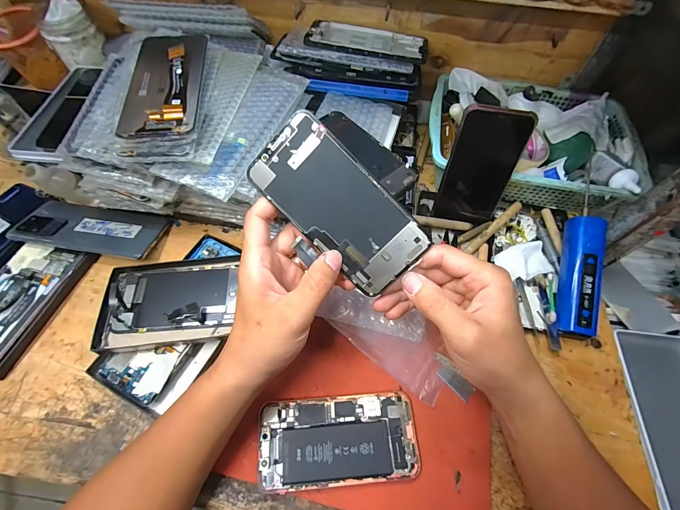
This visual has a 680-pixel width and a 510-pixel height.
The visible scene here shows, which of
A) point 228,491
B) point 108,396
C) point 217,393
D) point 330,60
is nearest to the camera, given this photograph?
point 217,393

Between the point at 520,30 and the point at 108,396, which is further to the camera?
the point at 520,30

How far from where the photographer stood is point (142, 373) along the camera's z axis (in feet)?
1.037

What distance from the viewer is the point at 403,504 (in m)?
0.285

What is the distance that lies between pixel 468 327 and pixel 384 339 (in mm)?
138

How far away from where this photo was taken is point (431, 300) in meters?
0.232

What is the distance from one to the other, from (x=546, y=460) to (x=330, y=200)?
24.8 cm

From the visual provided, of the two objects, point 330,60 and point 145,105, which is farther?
point 330,60

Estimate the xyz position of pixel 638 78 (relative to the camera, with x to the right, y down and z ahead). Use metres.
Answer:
(0.680, -0.401, 0.734)

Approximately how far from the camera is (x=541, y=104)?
464 mm

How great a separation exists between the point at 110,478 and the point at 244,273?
179mm

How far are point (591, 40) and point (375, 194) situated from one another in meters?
0.401

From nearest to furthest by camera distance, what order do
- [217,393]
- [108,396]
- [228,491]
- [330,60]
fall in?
1. [217,393]
2. [228,491]
3. [108,396]
4. [330,60]

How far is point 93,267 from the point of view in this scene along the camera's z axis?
0.389 metres

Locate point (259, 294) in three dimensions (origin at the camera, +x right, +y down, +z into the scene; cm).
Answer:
(-6.0, 3.0, 23.9)

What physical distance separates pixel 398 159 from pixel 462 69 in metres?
0.210

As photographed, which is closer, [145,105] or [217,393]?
[217,393]

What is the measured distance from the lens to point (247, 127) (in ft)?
1.108

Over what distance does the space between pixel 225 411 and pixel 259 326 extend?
0.073m

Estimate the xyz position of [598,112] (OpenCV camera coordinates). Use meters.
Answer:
(0.352, -0.194, 0.439)

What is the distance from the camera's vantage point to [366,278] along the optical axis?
0.856ft

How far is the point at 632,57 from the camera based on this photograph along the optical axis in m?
0.771

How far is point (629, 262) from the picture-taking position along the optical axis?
0.514 metres
